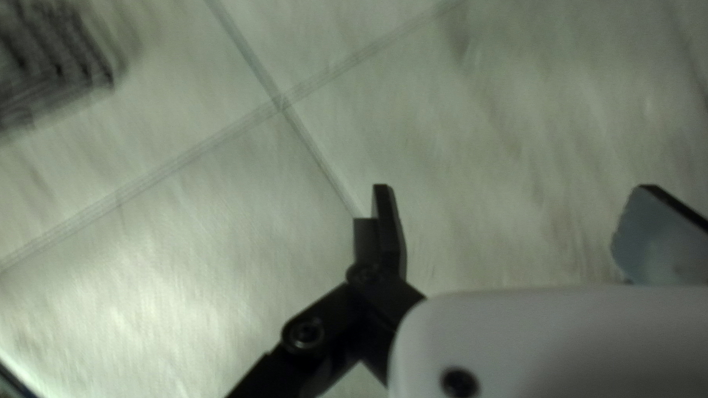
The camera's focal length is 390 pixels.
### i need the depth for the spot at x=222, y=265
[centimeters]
32.5

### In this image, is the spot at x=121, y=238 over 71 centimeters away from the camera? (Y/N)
N.

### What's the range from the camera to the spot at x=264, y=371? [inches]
3.6

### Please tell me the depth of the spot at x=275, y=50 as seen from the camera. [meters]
0.298

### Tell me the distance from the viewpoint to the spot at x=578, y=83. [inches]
12.7

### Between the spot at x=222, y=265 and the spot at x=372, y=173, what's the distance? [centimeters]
14.3

